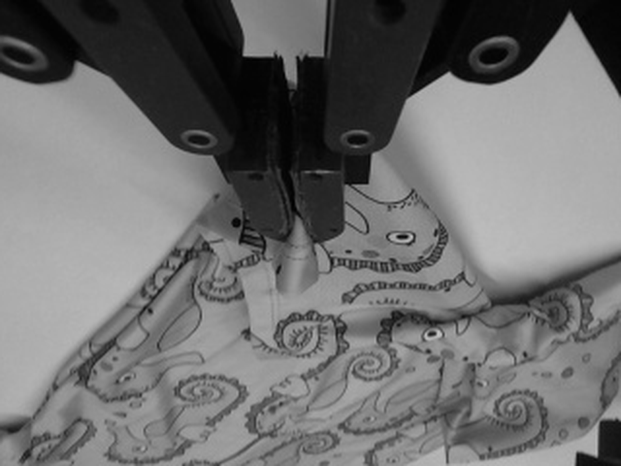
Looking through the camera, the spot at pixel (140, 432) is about 27.5 cm away.
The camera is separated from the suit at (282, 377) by 25.5 cm.
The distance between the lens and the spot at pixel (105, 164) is 15.2 cm.
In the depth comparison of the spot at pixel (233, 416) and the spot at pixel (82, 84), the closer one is the spot at pixel (82, 84).
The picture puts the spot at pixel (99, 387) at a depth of 22.1 cm.
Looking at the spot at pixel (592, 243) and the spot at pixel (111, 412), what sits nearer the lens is the spot at pixel (592, 243).
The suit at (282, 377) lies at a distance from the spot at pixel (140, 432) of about 10.1 cm.
